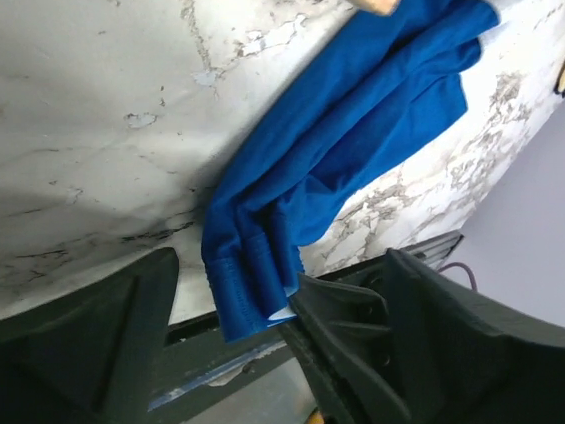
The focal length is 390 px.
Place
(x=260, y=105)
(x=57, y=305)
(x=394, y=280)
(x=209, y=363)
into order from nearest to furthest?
(x=57, y=305) < (x=394, y=280) < (x=260, y=105) < (x=209, y=363)

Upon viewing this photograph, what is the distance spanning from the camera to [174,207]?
0.152m

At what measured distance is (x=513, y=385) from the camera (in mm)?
57

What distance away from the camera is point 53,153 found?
106 mm

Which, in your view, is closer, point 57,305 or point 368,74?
point 57,305

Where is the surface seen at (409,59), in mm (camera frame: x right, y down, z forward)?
(52, -62, 156)

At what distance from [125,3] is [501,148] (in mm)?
530

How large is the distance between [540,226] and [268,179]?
675 millimetres

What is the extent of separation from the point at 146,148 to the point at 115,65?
0.097 feet

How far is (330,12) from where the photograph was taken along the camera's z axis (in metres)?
0.140

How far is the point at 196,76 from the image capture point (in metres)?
0.120

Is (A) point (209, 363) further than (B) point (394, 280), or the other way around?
(A) point (209, 363)

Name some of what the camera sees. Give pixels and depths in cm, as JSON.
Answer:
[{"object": "underwear", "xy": [353, 133], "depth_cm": 17.4}]

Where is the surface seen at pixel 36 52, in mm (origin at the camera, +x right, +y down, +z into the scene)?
(-55, -36, 88)

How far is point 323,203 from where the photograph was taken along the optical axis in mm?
192

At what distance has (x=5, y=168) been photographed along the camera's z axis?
0.100 meters

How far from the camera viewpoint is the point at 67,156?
0.109 meters

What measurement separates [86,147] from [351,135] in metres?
0.108
